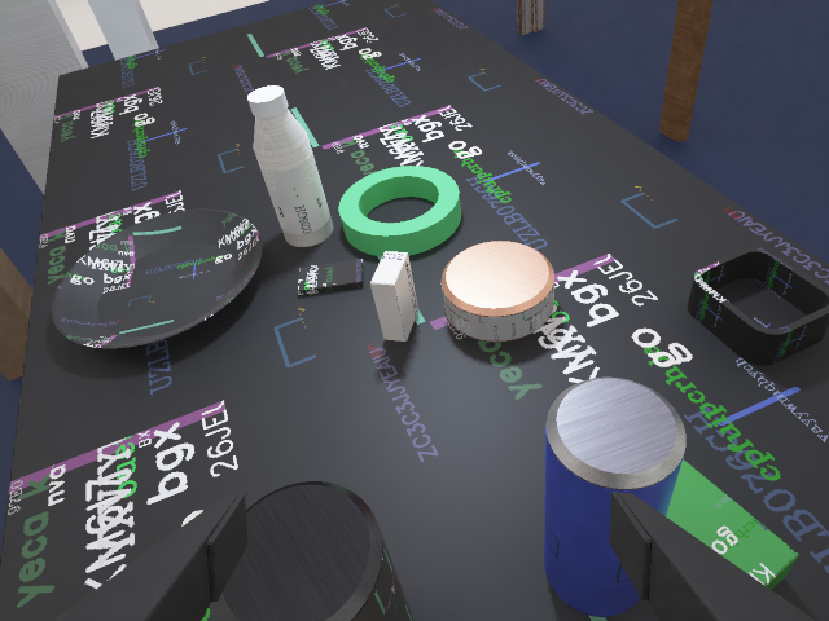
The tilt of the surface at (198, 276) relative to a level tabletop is 0°.
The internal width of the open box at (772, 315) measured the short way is 0.056 meters.
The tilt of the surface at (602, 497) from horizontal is 90°.
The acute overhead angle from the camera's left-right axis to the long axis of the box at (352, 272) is 4°.
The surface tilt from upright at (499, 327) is 0°.
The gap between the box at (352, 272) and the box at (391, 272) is 0.042 meters.
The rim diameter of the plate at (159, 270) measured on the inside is 0.183 meters.
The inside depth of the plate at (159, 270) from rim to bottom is 0.019 meters.
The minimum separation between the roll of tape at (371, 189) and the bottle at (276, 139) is 0.011 meters.
